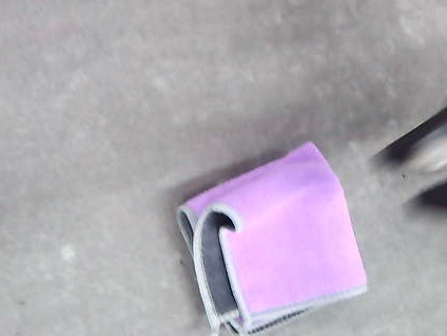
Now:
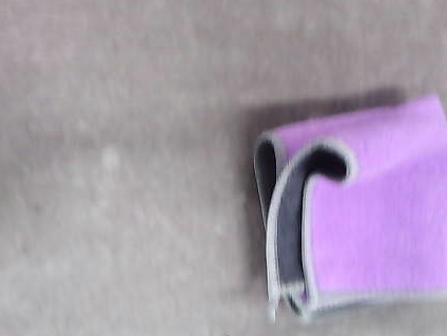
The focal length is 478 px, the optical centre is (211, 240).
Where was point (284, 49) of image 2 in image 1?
[184, 138]
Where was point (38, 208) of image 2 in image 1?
[23, 302]
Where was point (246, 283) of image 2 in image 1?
[195, 319]
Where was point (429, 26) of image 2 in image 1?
[302, 86]
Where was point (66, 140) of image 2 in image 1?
[34, 249]
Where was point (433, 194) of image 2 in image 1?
[327, 217]
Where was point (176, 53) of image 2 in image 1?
[101, 165]
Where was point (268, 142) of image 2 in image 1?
[182, 212]
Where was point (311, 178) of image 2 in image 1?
[221, 230]
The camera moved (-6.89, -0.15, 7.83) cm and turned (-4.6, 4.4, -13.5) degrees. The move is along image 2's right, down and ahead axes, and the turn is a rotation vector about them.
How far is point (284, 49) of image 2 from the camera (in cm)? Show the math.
Match in image 1: (184, 138)
Lens distortion: small
Corrected for the turn = (184, 138) rotated by (4.6, -4.4, 13.5) degrees = (176, 89)
Disparity in x = 176 - 284 = -108 px
Pixels from centre = 176 - 211 = -35 px
Depth = (focal length · move right - pixels from centre · move ahead) / disparity = (478 · (-6.89) - (-35) · 7.83) / (-108) = (-3293.42 - (-274.05)) / (-108) = -3019.37 / (-108) = 28.0 cm
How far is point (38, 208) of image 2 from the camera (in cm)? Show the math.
Match in image 1: (23, 302)
Lens distortion: small
Corrected for the turn = (23, 302) rotated by (4.6, -4.4, 13.5) degrees = (-25, 214)
Disparity in x = -25 - 38 = -63 px
Pixels from centre = -25 - 211 = -236 px
Depth = (focal length · move right - pixels from centre · move ahead) / disparity = (478 · (-6.89) - (-236) · 7.83) / (-63) = (-3293.42 - (-1847.88)) / (-63) = -1445.54 / (-63) = 22.9 cm
